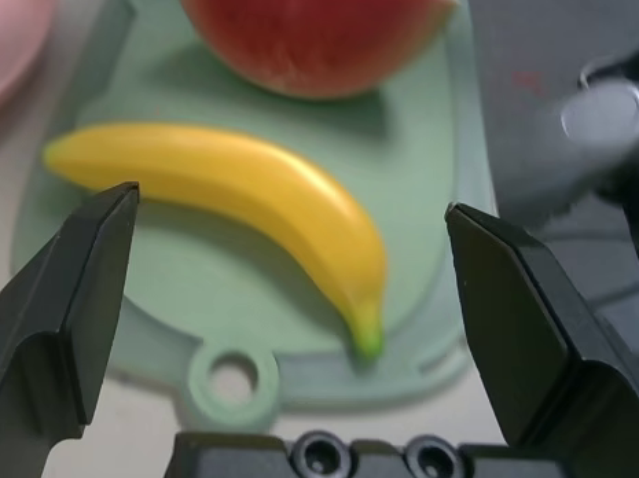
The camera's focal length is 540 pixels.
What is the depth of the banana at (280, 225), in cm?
23.8
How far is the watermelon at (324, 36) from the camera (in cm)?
27.3
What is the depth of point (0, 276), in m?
0.24
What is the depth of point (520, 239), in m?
0.10
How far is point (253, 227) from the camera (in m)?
0.26
